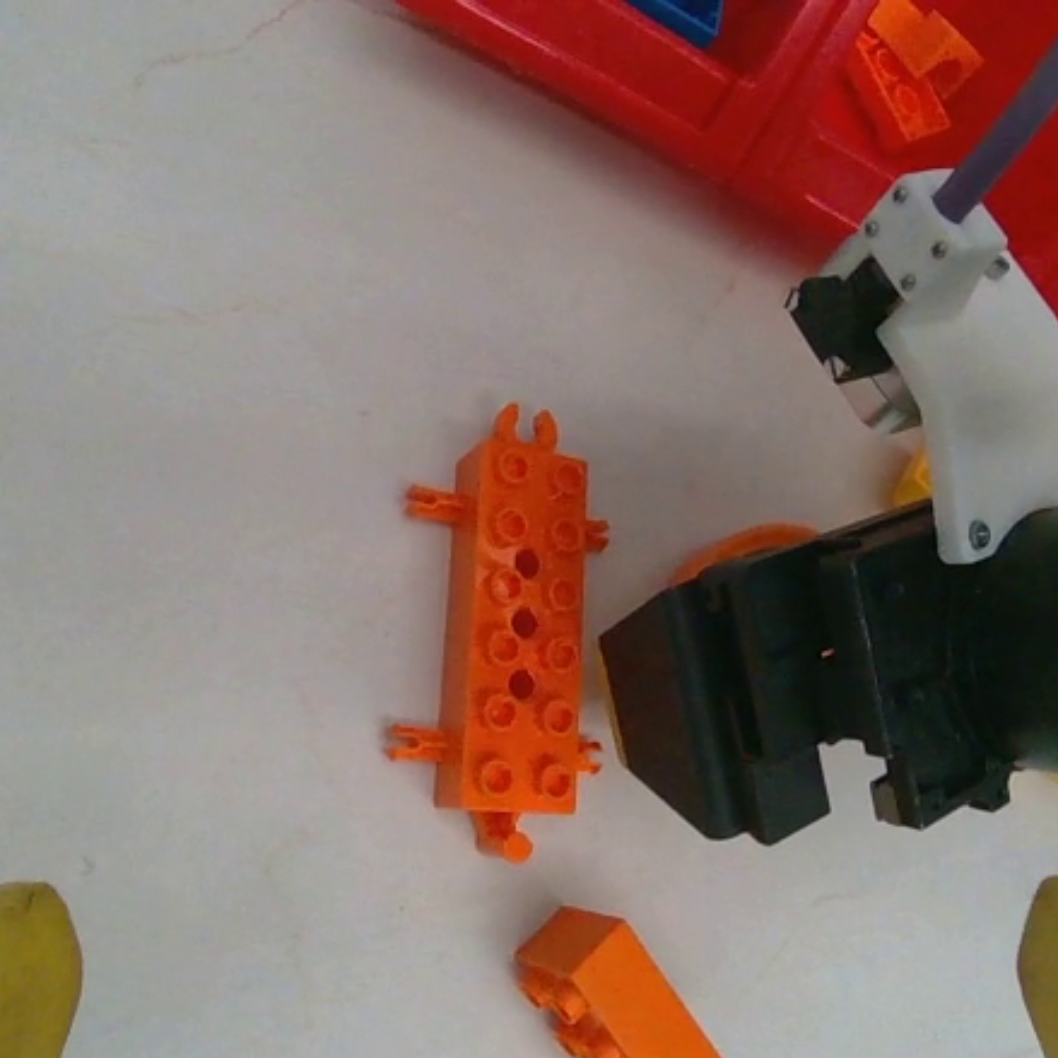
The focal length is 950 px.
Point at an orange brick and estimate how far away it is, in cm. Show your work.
Pixel: (586, 970)
Edges: (571, 1054), (669, 984)
Size in the image = √((669 − 571)² + (1054 − 984)²) = 120 px
Physical size ≈ 3.0 cm
Depth = focal length × physical size ÷ size in the image = 950 × 3.0 ÷ 120 = 23.8 cm
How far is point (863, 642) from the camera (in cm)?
18.5
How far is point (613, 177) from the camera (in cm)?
31.3
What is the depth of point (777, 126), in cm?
28.8
